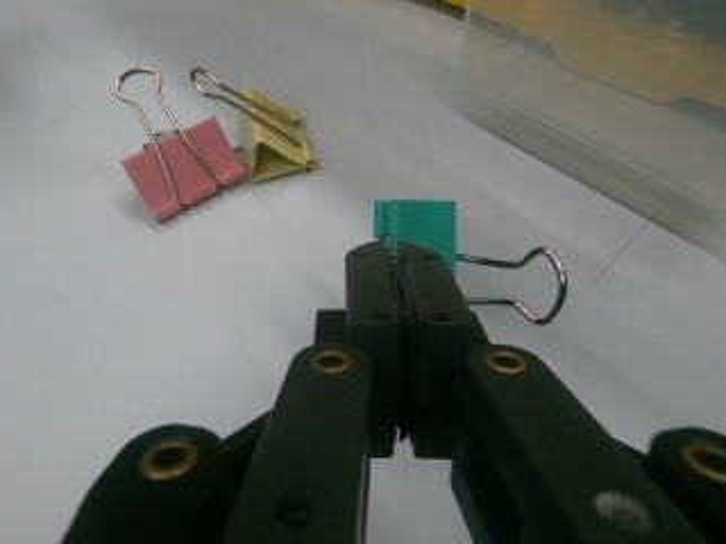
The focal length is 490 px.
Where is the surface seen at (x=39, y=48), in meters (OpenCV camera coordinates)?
(-0.193, -0.133, 0.286)

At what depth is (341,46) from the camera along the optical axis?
270 mm

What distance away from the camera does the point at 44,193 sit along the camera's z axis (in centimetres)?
21.1

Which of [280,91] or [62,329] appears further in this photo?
[280,91]

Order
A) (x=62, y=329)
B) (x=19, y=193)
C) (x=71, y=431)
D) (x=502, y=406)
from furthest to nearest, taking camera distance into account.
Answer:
(x=19, y=193)
(x=62, y=329)
(x=71, y=431)
(x=502, y=406)

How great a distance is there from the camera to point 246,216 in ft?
0.646

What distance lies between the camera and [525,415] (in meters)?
0.062

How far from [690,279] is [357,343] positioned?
0.466ft

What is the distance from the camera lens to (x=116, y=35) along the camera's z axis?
292mm

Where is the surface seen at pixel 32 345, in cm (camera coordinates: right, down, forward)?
(-11.3, 2.5, 16.5)

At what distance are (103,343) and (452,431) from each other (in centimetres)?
13.3

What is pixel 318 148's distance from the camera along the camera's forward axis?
0.719ft

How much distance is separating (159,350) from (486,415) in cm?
12.8

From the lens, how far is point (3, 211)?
205mm

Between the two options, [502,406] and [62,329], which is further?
[62,329]

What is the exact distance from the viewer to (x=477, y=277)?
0.173 meters

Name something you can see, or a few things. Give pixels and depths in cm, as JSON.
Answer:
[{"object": "pink binder clip", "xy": [184, 166], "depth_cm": 19.4}, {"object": "yellow binder clip", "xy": [277, 150], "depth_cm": 19.6}, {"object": "green binder clip", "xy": [418, 227], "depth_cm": 11.9}]

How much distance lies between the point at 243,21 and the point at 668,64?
22.6 centimetres
